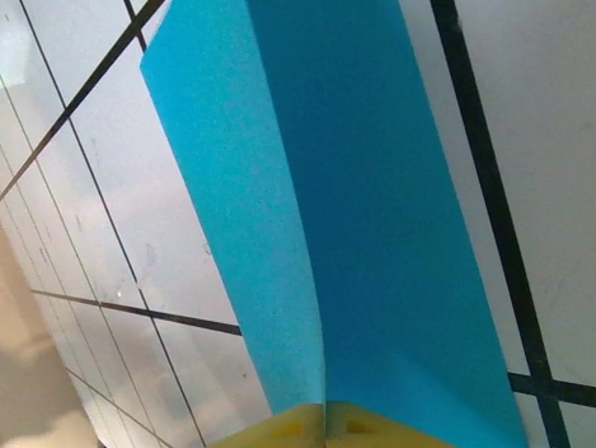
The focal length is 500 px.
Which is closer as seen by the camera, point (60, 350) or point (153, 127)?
point (153, 127)

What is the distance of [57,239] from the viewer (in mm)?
355

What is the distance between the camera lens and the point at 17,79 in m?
0.279

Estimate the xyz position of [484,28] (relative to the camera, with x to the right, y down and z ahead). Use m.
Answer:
(0.026, -0.027, 0.070)

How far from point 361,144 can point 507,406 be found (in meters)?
0.053

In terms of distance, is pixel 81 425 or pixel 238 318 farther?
pixel 81 425

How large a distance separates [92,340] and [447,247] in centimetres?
37.5

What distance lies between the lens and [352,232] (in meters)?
0.093

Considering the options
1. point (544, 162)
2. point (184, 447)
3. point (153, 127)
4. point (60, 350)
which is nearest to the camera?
point (544, 162)

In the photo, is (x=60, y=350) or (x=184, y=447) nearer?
(x=184, y=447)

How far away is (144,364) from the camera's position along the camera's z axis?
0.957ft

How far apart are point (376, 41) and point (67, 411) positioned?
702 mm

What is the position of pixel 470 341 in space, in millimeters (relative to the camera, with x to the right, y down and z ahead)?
(30, 20, 85)

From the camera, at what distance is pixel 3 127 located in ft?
1.177

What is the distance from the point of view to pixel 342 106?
86 mm

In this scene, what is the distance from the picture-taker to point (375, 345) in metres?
0.097

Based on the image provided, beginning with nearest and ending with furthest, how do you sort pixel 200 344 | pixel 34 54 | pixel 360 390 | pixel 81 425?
pixel 360 390 → pixel 200 344 → pixel 34 54 → pixel 81 425

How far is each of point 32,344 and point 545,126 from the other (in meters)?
0.691

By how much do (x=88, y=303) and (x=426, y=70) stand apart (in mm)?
332

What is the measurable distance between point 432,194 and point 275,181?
36mm

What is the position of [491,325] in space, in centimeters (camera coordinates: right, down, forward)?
(3.3, 1.7, 8.3)

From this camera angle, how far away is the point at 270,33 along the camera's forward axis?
90mm

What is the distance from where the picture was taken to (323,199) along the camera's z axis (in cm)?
9.5
